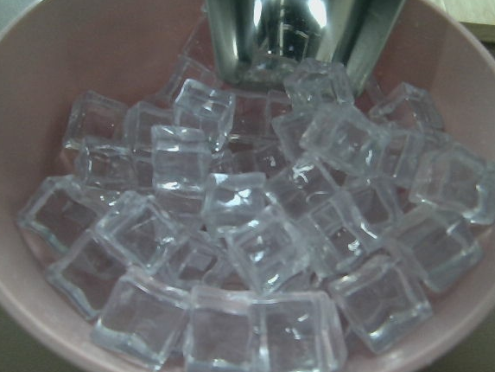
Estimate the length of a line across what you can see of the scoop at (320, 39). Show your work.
True span ≈ 7.9 cm
Endpoints: (212, 39), (386, 39)
Span in the image = 386 - 212 = 174 px
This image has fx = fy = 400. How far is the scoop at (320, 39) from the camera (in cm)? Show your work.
Distance from the camera = focal length · true span / span in the image = 400 · 7.9 / 174 = 18.2 cm
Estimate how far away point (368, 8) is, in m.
0.168
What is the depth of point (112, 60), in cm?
20.7
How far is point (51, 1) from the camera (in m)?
0.169
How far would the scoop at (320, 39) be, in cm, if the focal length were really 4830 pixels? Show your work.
Distance from the camera = focal length · true span / span in the image = 4830 · 7.9 / 174 = 219.3 cm
